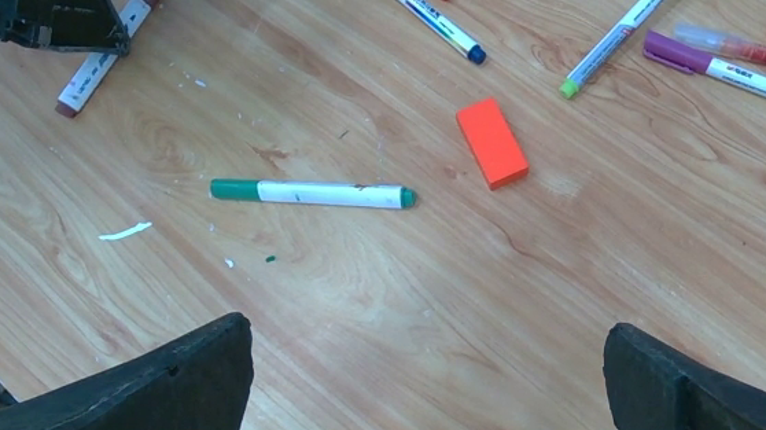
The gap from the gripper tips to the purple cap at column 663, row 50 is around 11 inches.
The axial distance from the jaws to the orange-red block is 8 inches.
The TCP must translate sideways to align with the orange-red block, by 1 inch right.
